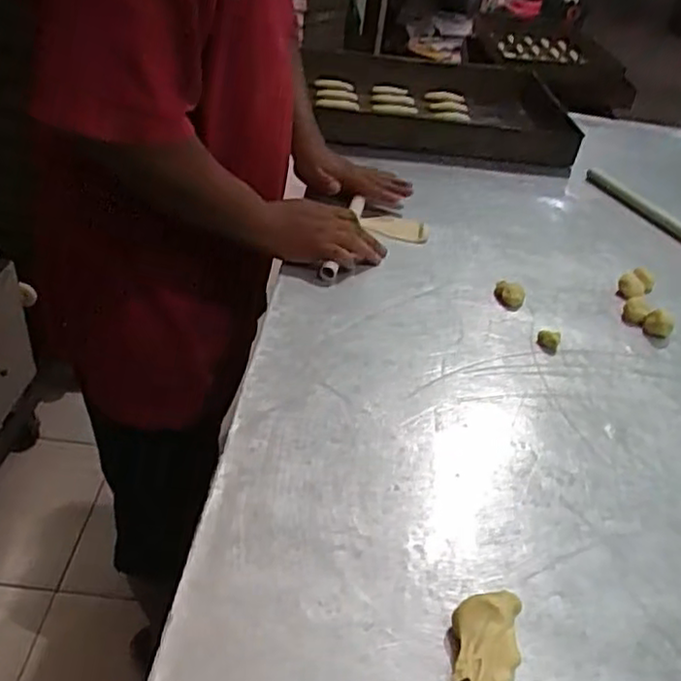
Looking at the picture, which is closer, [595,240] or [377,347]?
[377,347]

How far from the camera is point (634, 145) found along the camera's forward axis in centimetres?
139.4

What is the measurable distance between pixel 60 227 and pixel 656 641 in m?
1.294

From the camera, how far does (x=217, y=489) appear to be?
22.51 inches

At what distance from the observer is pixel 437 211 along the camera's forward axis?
1017mm

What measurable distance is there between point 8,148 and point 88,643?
95.9cm

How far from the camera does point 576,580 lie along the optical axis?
0.545 meters

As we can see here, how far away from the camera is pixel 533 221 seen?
1.033 m

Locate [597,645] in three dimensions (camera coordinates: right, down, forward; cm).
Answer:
(18.4, 21.9, 50.3)

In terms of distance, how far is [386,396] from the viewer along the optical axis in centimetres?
68.7

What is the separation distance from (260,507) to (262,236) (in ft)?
1.239

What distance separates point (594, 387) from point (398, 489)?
277mm

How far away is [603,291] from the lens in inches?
35.13

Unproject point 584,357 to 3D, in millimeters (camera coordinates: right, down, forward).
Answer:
(273, 19, 783)

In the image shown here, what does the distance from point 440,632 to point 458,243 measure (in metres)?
0.575

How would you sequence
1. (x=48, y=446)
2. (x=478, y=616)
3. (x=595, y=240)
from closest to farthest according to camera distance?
1. (x=478, y=616)
2. (x=595, y=240)
3. (x=48, y=446)

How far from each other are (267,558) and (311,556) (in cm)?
3.4

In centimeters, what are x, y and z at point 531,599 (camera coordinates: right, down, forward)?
(14.3, 19.4, 52.6)

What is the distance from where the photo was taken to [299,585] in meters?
0.513

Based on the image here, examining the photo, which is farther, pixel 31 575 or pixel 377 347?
pixel 31 575

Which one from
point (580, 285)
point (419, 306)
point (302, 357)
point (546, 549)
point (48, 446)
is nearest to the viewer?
point (546, 549)

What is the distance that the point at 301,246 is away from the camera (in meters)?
0.851
